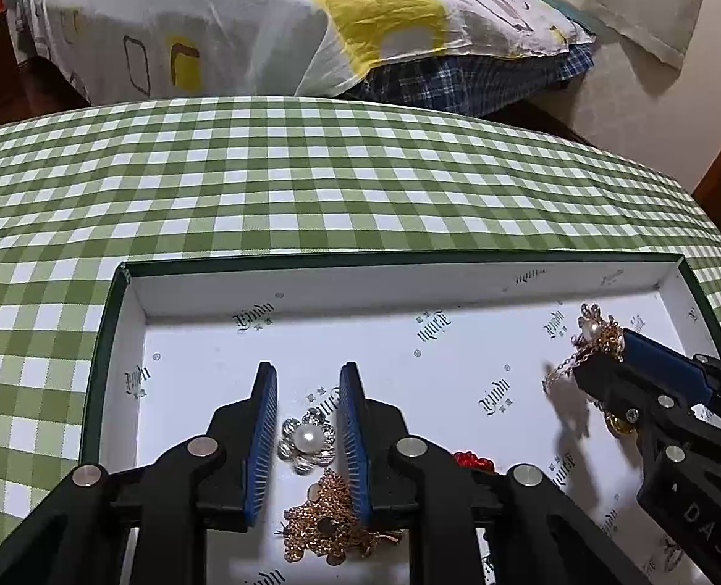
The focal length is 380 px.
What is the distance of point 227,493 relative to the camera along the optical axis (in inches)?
2.45

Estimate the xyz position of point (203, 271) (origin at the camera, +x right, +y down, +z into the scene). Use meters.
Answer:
(-0.056, -0.007, 0.127)

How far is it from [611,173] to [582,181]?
0.087 metres

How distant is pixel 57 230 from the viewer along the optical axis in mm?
166

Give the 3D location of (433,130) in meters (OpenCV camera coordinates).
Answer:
(0.066, -0.137, 0.303)

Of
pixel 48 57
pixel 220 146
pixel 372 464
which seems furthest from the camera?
pixel 48 57

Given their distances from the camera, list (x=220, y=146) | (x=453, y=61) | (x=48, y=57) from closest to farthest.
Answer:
(x=220, y=146), (x=453, y=61), (x=48, y=57)

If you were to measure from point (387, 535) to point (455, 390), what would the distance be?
6.5cm

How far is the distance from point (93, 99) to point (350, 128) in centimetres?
88.1

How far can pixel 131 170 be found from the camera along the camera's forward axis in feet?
0.705

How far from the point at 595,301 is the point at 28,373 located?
29.4 cm

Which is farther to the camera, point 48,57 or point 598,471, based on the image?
point 48,57

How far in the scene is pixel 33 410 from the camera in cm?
10.7

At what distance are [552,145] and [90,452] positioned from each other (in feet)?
1.421

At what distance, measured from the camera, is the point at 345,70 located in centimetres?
29.7

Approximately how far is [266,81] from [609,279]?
1.129 ft

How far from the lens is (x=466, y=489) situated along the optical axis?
6.7 cm

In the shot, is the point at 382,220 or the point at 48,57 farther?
the point at 48,57

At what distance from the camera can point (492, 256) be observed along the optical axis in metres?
0.156

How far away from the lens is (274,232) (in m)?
0.185

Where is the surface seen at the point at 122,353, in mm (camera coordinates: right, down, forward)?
(-82, 22, 113)

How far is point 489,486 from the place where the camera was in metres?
0.072

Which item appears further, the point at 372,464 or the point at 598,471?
the point at 598,471
